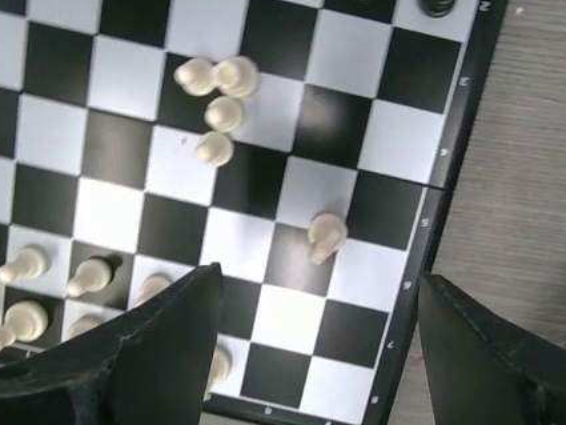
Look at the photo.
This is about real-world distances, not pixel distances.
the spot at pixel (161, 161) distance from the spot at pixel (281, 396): 5 inches
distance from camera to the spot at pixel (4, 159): 10 inches
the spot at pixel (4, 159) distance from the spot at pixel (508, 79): 9 inches
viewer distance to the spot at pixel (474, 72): 9 inches
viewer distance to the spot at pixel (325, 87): 9 inches
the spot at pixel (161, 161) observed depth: 10 inches
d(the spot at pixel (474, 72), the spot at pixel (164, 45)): 5 inches
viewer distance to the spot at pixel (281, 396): 10 inches
